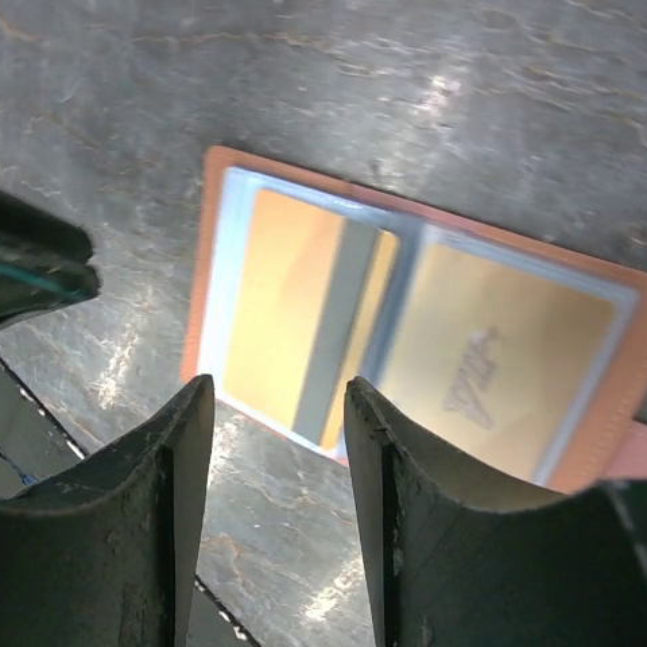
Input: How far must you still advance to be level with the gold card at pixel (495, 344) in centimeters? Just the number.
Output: 1.6
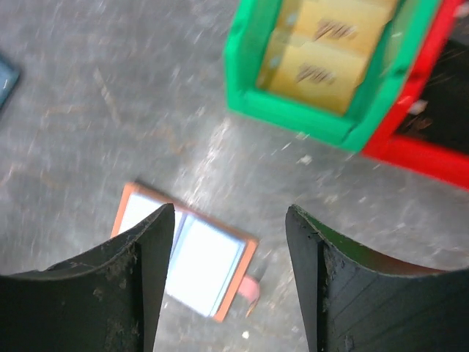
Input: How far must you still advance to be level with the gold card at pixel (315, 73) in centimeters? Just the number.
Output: 15.2
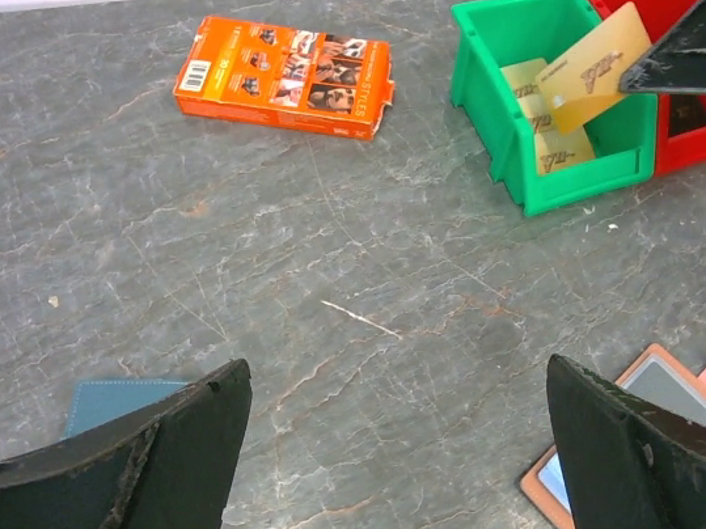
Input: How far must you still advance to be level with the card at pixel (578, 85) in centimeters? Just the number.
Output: 28.9
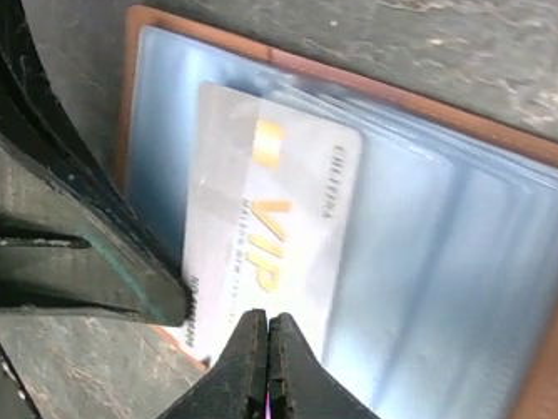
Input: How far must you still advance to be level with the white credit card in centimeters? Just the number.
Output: 3.9
